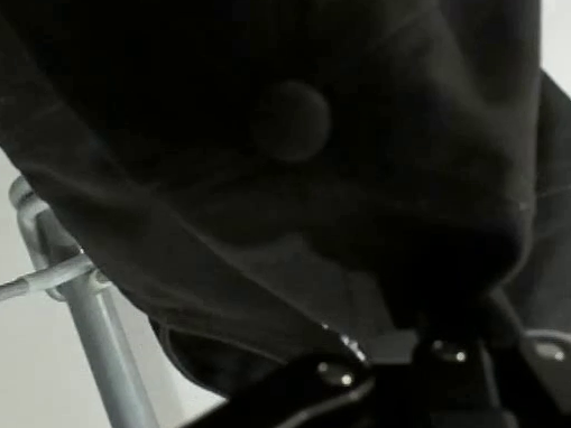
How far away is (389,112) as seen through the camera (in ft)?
0.507

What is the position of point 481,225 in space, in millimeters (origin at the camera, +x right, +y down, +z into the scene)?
(37, 2, 152)

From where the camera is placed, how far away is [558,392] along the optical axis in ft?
0.379

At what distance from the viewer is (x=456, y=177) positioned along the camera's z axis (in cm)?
15.4

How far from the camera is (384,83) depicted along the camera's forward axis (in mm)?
154

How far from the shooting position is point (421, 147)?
15.5 cm

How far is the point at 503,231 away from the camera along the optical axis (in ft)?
0.498

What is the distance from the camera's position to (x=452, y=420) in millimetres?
101

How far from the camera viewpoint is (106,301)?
54.9cm

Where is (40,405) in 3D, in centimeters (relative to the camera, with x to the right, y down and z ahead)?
(-22.3, 17.5, 75.3)

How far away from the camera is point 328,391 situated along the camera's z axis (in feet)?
0.379
